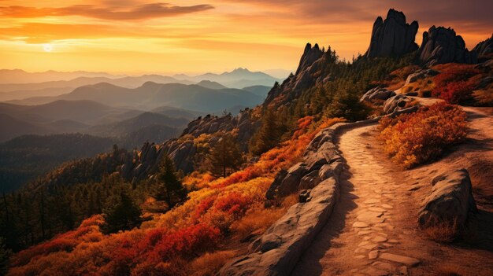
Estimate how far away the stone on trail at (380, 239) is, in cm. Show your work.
Endpoints: (372, 238), (387, 240)
True span ≈ 39.7 cm
Apparent span = √((387 - 372)² + (240 - 238)²) = 15 px
Focal length ≈ 280 px
Depth = focal length × true span / apparent span = 280 × 39.7 / 15 = 741.1 cm
